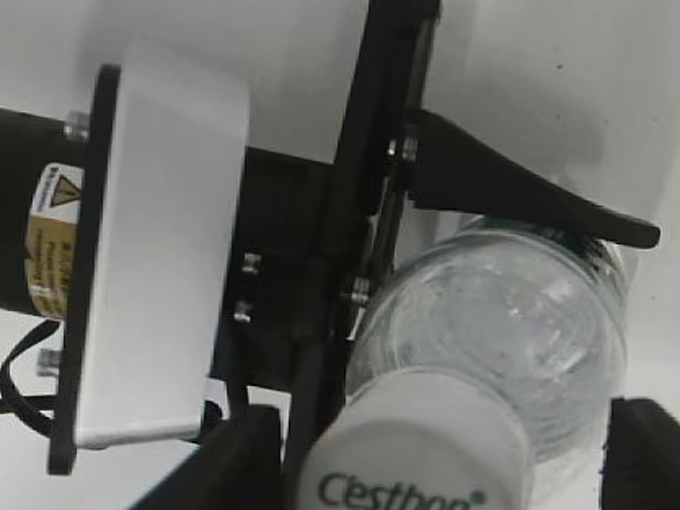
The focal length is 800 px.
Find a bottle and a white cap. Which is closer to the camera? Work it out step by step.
Bottle: at (490, 356), depth ≈ 14.8 cm
White cap: at (413, 492), depth ≈ 9.6 cm
Compare the depths: 9.6 < 14.8
Closer to the camera: white cap
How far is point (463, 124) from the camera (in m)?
0.265
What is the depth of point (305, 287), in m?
0.184
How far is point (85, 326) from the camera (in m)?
0.132
